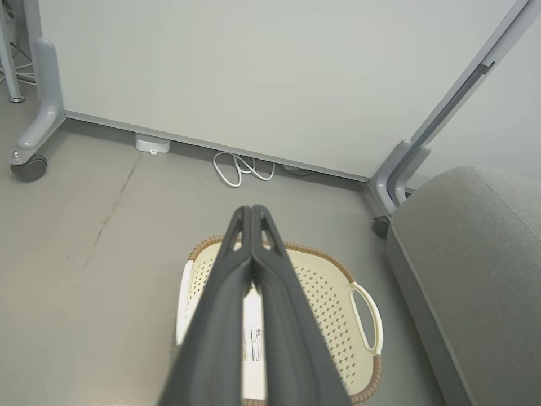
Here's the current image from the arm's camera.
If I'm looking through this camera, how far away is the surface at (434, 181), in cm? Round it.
About 63 cm.

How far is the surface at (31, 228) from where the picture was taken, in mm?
About 503 mm.

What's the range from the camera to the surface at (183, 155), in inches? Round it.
About 32 in.

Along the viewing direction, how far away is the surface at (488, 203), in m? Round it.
About 0.51 m.

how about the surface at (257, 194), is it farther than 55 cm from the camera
Yes.

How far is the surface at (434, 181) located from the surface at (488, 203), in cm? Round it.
About 14 cm.

